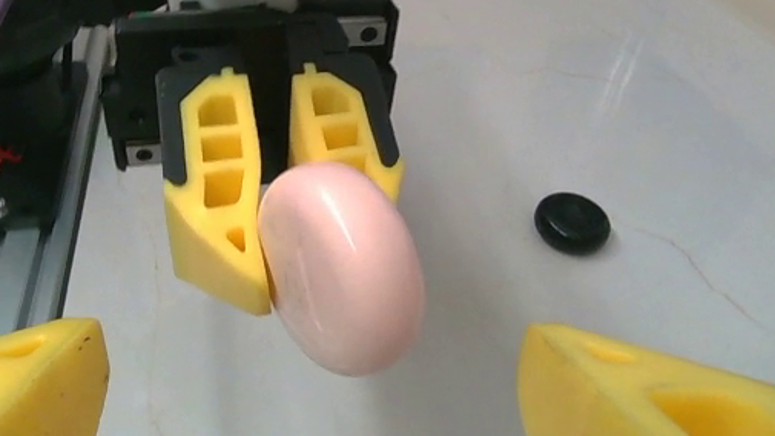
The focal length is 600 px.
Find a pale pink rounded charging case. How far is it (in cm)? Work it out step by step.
Position in the image: (339, 249)
Opposite edges: (322, 164), (366, 374)
Size in pixels = √((366 − 322)² + (374 − 164)²) = 215 px
Actual size ≈ 4.5 cm
Depth = focal length × actual size / size in pixels = 600 × 4.5 / 215 = 12.6 cm
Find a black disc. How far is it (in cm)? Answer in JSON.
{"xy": [571, 221], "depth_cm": 40.4}
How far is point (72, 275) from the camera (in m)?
0.376
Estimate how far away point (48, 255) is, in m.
0.391
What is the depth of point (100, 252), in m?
0.391
